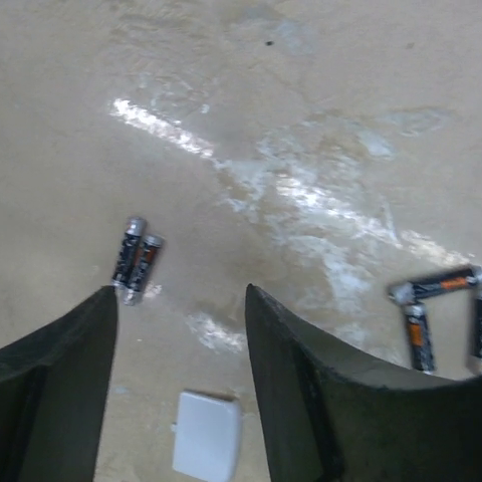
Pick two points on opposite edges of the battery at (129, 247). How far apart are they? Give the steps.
Real size ~ 4.1 cm
Opposite edges: (118, 287), (138, 217)
Apparent size = sqrt((138 - 118)**2 + (287 - 217)**2) = 73 px
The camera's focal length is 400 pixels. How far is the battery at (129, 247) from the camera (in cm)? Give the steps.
Depth = focal length * real size / apparent size = 400 * 4.1 / 73 = 22.5 cm
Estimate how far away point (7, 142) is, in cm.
24.5
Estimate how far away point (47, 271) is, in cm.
24.4
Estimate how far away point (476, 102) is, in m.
0.189
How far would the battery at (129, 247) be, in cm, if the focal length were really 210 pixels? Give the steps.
Depth = focal length * real size / apparent size = 210 * 4.1 / 73 = 11.8 cm
